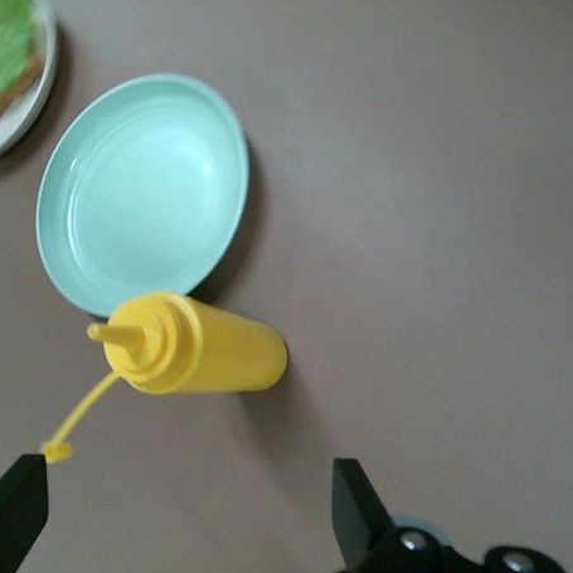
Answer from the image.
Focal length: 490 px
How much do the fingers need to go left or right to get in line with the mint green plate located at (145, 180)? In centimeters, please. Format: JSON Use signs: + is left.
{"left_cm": 5.4}

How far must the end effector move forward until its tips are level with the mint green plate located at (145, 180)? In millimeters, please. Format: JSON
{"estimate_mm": 260}

